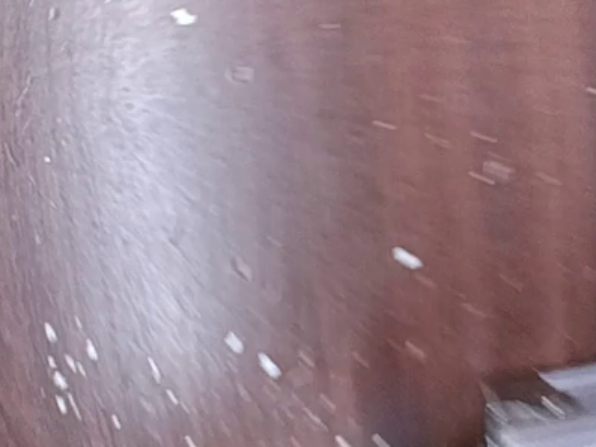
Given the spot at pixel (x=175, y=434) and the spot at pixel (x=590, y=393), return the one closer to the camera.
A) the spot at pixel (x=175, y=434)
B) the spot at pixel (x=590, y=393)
B) the spot at pixel (x=590, y=393)
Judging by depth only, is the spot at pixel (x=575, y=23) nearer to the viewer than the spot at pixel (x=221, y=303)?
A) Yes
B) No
A) Yes
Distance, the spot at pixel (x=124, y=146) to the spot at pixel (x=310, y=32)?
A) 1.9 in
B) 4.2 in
A) 1.9 in
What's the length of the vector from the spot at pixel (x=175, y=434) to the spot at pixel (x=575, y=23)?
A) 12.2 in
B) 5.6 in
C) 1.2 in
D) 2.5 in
B) 5.6 in
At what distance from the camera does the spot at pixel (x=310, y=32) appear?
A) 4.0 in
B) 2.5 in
A) 4.0 in
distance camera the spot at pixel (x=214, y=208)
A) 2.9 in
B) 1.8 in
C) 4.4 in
C) 4.4 in
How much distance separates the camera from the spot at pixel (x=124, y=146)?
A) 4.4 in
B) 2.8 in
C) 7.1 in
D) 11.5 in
A) 4.4 in
